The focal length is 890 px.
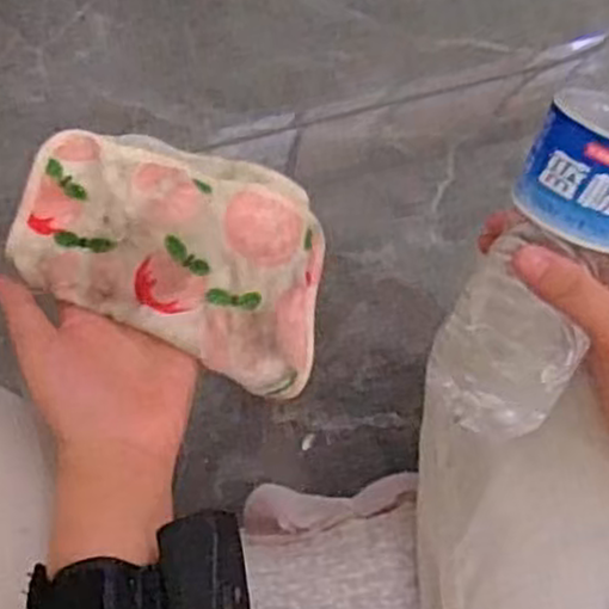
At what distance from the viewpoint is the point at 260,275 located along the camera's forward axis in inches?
18.89

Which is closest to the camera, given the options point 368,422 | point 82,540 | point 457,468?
point 82,540

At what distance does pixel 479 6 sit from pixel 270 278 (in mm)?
678

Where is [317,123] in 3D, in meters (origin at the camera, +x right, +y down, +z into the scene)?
(0.012, -0.202, 1.025)

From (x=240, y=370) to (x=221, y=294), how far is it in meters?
0.04

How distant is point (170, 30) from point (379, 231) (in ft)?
1.08

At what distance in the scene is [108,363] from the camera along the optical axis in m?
0.45

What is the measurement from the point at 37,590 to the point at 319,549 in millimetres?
203

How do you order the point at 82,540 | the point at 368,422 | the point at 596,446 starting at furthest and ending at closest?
1. the point at 368,422
2. the point at 596,446
3. the point at 82,540

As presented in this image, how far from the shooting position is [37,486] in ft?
1.47

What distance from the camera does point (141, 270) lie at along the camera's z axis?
1.598ft

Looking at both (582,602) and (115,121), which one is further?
(115,121)

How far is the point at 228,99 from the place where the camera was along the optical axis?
1024mm

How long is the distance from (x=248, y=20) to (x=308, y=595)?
72.8 centimetres

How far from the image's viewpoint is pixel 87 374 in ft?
1.45

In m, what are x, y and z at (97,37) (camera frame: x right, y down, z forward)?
(-0.236, -0.301, 1.008)

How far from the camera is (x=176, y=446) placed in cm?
43.9

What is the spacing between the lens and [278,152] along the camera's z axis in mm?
1022

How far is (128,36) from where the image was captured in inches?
39.84

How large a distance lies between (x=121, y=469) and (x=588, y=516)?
0.23 metres

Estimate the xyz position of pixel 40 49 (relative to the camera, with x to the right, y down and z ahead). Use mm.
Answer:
(-301, -289, 1002)

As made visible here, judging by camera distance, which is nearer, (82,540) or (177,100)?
(82,540)

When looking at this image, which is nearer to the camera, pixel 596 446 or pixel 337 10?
pixel 596 446
